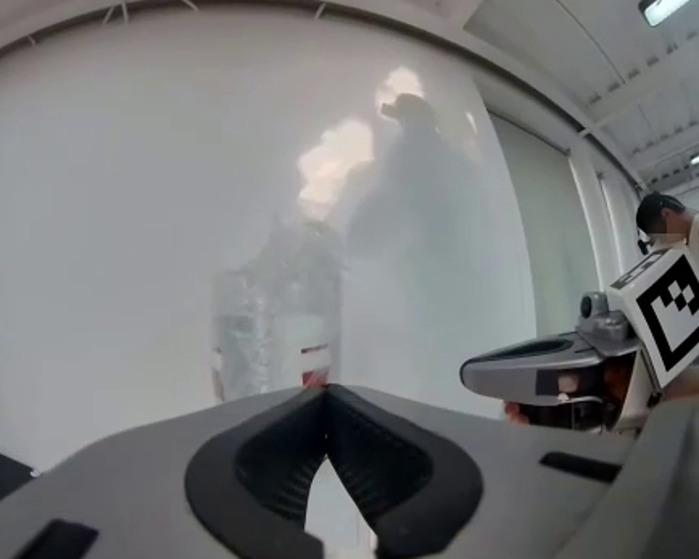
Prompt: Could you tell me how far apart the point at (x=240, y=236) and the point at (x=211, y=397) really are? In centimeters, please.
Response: 45.0

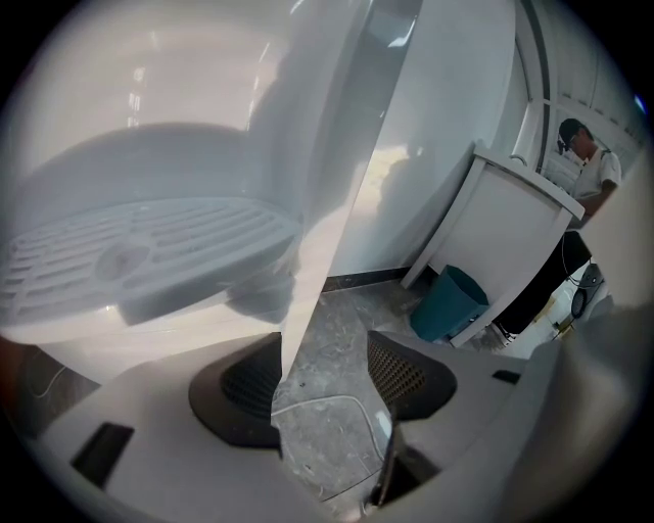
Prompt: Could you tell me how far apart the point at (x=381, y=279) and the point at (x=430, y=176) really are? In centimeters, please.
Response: 52.9

